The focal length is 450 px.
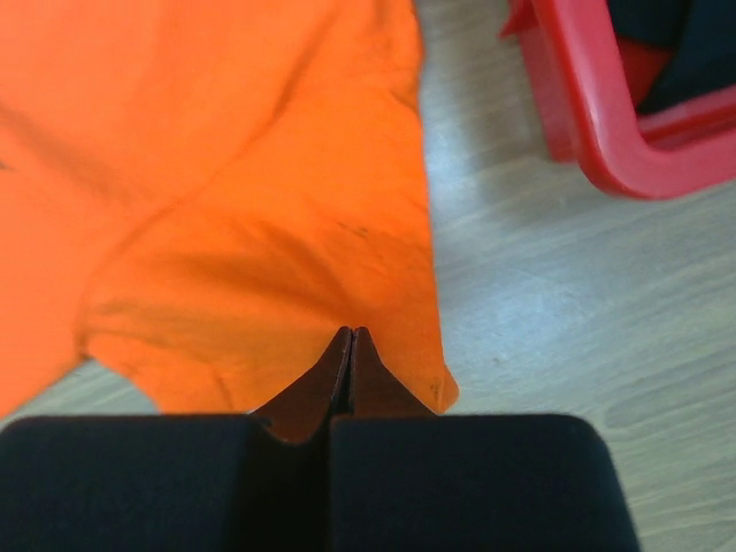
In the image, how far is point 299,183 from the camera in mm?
199

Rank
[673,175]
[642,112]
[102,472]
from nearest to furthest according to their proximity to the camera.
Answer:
[102,472] < [673,175] < [642,112]

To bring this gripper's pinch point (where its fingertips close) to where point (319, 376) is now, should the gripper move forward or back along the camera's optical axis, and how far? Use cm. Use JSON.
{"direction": "back", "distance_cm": 4.9}

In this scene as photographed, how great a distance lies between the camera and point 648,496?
0.22 meters

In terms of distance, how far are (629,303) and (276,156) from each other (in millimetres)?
175

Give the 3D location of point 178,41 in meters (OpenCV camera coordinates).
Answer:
(-0.084, -0.104, 0.196)

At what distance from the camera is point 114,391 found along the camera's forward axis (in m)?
0.22

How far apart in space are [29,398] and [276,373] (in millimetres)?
126

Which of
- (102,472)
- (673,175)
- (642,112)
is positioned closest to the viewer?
(102,472)

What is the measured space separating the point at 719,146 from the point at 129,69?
0.734ft

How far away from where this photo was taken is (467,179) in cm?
20.2

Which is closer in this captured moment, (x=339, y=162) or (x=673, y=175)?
(x=673, y=175)

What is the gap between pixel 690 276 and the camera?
20.6cm

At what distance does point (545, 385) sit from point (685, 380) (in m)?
0.07

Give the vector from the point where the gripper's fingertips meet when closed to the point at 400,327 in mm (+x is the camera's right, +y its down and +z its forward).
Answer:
(19, 2, 55)

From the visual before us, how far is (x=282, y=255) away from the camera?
0.20m

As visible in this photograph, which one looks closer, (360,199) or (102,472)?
(102,472)

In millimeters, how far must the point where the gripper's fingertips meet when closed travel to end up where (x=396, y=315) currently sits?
58

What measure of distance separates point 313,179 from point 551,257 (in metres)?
0.11

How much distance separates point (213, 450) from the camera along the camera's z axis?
0.107ft

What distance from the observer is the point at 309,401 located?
8.6 cm

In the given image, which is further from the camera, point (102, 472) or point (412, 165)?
point (412, 165)

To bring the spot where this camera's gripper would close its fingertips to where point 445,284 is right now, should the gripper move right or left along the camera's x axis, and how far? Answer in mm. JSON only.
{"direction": "right", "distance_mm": 40}

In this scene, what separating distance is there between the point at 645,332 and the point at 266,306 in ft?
0.58

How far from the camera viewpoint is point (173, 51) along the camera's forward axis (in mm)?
196

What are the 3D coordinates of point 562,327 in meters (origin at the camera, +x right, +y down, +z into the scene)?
(0.090, 0.023, 0.211)

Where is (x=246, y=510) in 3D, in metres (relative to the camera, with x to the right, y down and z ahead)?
(-0.011, 0.020, 0.039)
